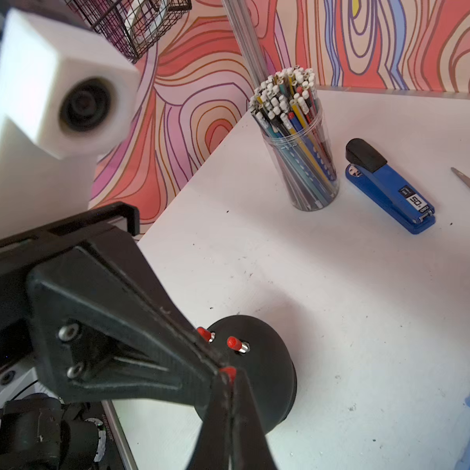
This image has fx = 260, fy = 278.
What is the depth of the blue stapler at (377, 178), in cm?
35.2
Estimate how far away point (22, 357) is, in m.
0.119
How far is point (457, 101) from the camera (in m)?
0.430
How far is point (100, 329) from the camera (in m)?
0.101
